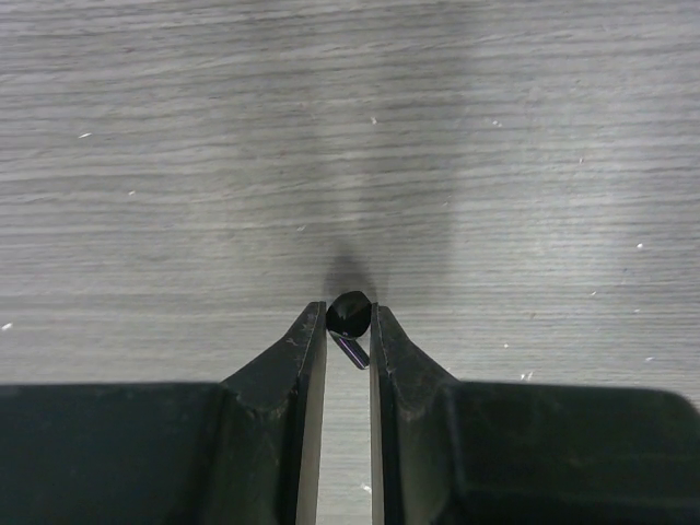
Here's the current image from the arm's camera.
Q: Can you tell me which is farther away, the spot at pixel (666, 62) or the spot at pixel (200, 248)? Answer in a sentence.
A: Comparing the spot at pixel (666, 62) with the spot at pixel (200, 248), the object at greater depth is the spot at pixel (200, 248).
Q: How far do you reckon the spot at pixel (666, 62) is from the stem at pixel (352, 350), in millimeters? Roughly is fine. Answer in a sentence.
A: Measured in 3D, the distance from the spot at pixel (666, 62) to the stem at pixel (352, 350) is 127 millimeters.
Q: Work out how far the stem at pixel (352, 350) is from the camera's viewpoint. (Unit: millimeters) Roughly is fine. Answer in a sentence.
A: The stem at pixel (352, 350) lies at roughly 155 millimeters from the camera.
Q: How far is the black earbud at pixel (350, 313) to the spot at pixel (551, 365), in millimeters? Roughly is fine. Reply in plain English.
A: Straight-line distance, the black earbud at pixel (350, 313) to the spot at pixel (551, 365): 82 millimeters.
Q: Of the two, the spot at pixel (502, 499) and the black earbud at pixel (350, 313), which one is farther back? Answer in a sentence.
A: From the camera's viewpoint, the farther of the spot at pixel (502, 499) and the black earbud at pixel (350, 313) is the black earbud at pixel (350, 313).
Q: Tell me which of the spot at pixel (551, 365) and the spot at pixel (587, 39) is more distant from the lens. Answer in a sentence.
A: As for the spot at pixel (551, 365) and the spot at pixel (587, 39), the farther away is the spot at pixel (551, 365).
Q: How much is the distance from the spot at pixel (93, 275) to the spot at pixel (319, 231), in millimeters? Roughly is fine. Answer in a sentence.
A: In the real scene, the spot at pixel (93, 275) and the spot at pixel (319, 231) are separated by 88 millimeters, point to point.
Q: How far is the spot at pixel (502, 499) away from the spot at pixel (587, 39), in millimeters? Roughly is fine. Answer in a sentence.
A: Going straight from the spot at pixel (502, 499) to the spot at pixel (587, 39) covers 126 millimeters.
